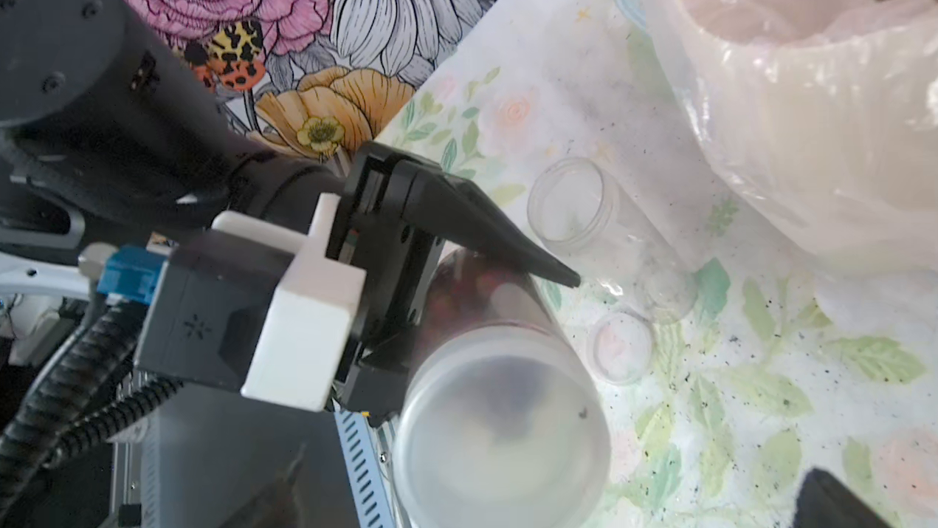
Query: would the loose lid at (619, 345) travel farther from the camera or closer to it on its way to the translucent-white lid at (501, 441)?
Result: closer
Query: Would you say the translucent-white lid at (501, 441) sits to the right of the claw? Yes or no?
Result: No
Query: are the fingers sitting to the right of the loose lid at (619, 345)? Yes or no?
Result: No
